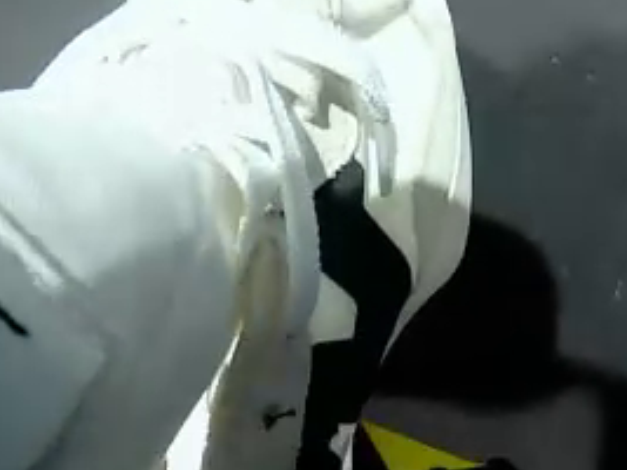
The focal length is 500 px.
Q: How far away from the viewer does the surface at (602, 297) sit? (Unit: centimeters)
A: 15.0 cm or so.
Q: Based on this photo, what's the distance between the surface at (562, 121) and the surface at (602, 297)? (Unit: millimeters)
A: I'd say 61 mm.
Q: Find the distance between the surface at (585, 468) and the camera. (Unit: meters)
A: It's about 0.148 m away.
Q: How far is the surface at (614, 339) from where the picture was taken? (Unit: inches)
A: The surface at (614, 339) sits about 5.8 in away.
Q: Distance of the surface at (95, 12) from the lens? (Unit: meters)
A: I'd estimate 0.197 m.
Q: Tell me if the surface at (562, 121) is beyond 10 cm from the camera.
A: Yes
